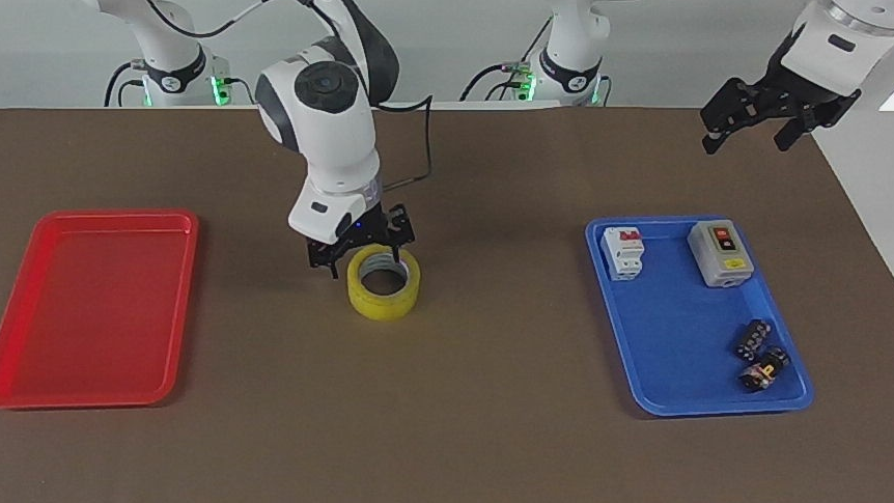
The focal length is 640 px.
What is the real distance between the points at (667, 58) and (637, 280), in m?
1.238
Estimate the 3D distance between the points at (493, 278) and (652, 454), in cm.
33.6
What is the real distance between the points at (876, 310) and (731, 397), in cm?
32.2
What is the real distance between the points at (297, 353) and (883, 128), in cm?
121.7
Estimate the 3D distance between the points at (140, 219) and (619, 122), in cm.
89.8
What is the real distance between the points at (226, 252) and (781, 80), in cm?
79.1
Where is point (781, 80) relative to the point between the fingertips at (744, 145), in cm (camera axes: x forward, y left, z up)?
-11.3, 2.7, 5.1
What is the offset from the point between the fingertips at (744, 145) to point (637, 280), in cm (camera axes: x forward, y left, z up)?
26.2, 2.0, -18.0
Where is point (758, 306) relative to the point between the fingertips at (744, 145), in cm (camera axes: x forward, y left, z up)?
23.5, -15.8, -21.8
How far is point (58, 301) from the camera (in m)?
0.984
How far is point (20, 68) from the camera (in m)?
1.897
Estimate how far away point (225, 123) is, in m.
1.215
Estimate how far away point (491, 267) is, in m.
1.039
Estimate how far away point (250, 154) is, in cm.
117.3
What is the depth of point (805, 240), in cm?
108.3
